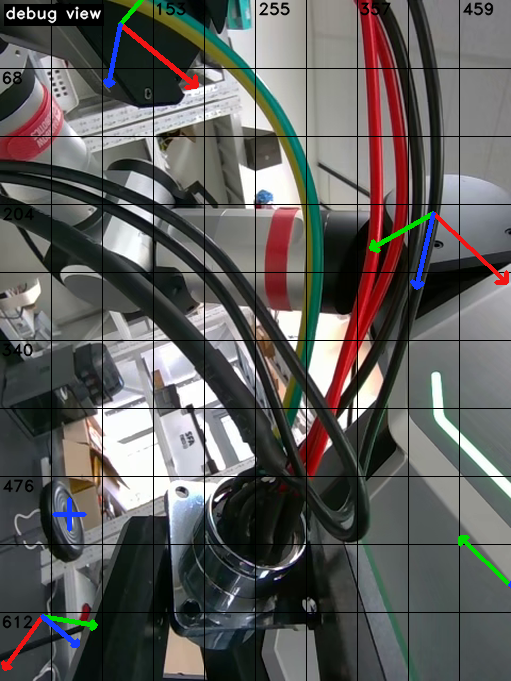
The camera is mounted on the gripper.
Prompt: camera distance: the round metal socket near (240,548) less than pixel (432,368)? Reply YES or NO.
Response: YES

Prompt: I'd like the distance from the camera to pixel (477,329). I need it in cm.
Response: 18.0 cm

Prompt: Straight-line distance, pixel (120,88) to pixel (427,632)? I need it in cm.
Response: 21.2 cm

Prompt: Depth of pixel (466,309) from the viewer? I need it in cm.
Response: 18.9 cm

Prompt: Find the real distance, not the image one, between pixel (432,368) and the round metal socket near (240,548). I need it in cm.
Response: 12.6 cm

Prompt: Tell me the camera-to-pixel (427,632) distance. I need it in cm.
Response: 14.2 cm

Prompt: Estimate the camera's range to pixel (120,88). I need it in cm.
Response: 13.8 cm

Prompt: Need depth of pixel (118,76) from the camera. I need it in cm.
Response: 13.4 cm

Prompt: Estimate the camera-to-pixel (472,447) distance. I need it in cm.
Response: 15.3 cm

